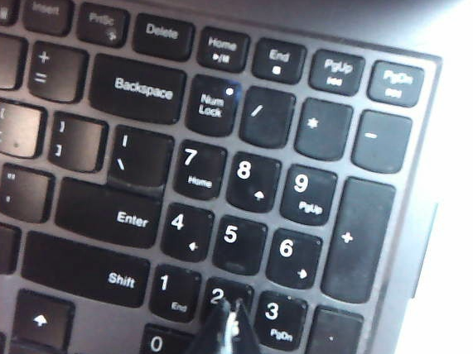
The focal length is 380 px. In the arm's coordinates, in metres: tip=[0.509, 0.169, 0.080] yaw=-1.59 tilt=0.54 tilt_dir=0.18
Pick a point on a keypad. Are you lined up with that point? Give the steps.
Keypad: pixel (242, 207)
Spot straight below the gripper: (237, 284)
Gap right in the image ≈ 0.001 m
Gap up in the image ≈ 0.022 m
Image right, in the arm's axes = (cos(yaw), sin(yaw)) = (cos(-1.59), sin(-1.59)) = (-0.019, -1.000)
Image up, in the arm's axes = (-sin(yaw), cos(yaw)) = (1.000, -0.019)
Move = gap right × image right + gap up × image up = 0.001 × (-0.019, -1.000) + 0.022 × (1.000, -0.019) = (0.022, -0.001) m
New position = tip + move = (0.509, 0.169) + (0.022, -0.001) = (0.531, 0.168) m
Distance to move = √(0.022² + (-0.001)²) = 0.022 m
Lined up (within 0.02 m)? 0.022 ≥ 0.02, so no
